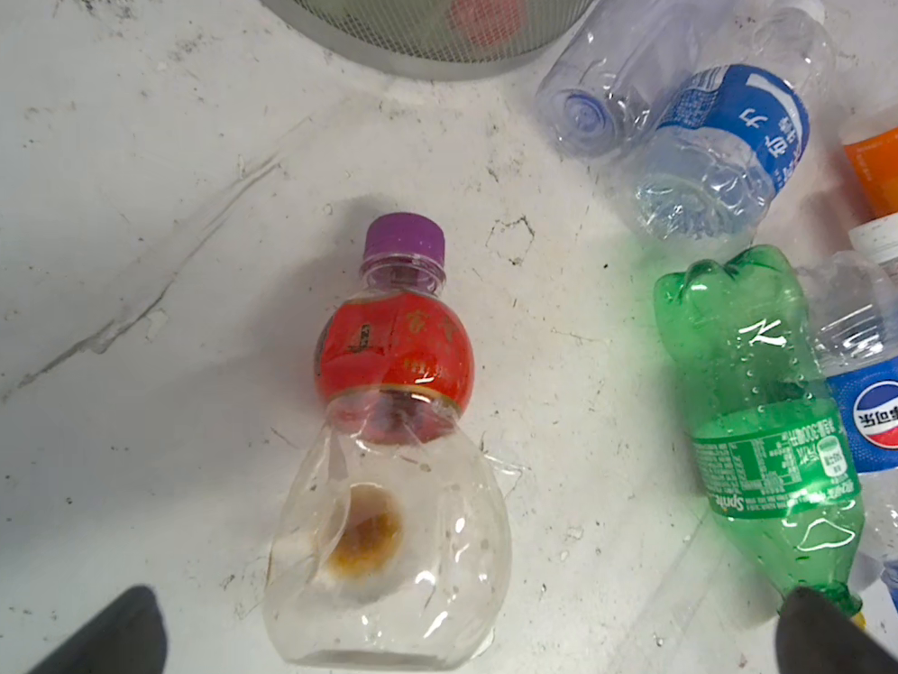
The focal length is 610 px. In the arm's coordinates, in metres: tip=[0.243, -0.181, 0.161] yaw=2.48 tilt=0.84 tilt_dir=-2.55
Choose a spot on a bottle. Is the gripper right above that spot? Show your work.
Bottle: pixel (728, 311)
Going straight down, the gripper lands at: (377, 574)
Error right in the image ~ 0.144 m
Error up in the image ~ 0.084 m
Image right, in the arm's axes = (cos(yaw), sin(yaw)) = (cos(2.48), sin(2.48)) = (-0.789, 0.614)
Image up, in the arm's axes = (-sin(yaw), cos(yaw)) = (-0.614, -0.789)
Move = error right * image right + error up * image up = 0.144 * (-0.789, 0.614) + 0.084 * (-0.614, -0.789) = (-0.165, 0.022) m
Target = tip + move = (0.243, -0.181) + (-0.165, 0.022) = (0.078, -0.159) m
Distance to move = sqrt((-0.165)**2 + 0.022**2) = 0.166 m
Lined up (within 0.02 m)? 0.166 >= 0.02, so no
